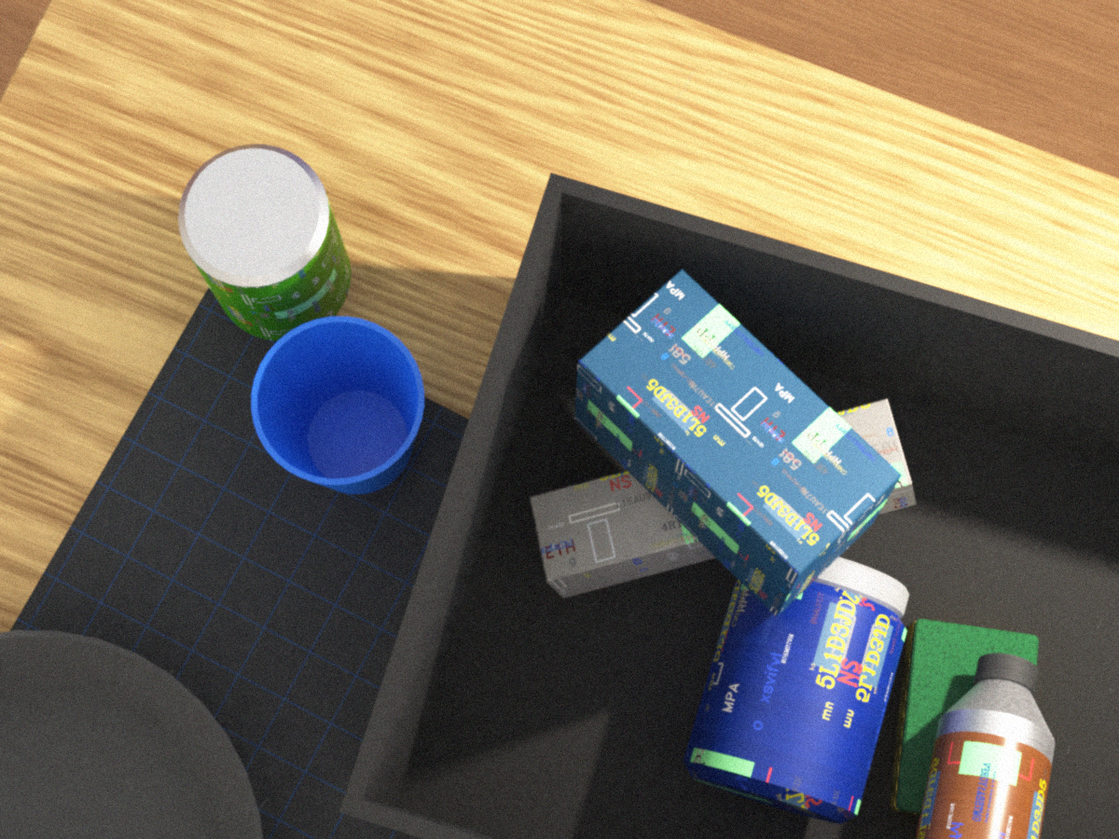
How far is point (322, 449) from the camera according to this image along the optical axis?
3.242 ft

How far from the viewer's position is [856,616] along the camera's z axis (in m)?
0.884

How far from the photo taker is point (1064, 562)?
97.6cm

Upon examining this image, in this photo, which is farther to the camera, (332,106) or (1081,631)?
(332,106)

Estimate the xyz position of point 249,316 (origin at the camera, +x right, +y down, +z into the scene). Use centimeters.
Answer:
(-16.0, -5.3, 95.8)

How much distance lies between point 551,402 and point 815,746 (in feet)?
0.788

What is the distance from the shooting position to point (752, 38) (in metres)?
1.818

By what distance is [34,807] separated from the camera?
94.7cm

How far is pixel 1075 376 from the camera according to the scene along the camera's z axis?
0.872 m

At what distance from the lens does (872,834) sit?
0.946 metres

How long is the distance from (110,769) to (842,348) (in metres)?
0.433

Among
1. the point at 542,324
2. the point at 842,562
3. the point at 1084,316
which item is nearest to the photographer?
the point at 842,562

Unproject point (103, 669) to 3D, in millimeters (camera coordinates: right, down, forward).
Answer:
(-231, 127, 939)

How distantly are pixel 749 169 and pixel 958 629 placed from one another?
278 millimetres

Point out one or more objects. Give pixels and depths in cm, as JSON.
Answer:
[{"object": "jar", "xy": [801, 694], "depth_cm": 87.4}, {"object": "can", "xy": [265, 240], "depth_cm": 90.3}]

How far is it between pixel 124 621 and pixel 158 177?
246 mm

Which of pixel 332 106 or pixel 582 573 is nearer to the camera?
pixel 582 573

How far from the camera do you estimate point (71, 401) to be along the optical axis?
99.9cm
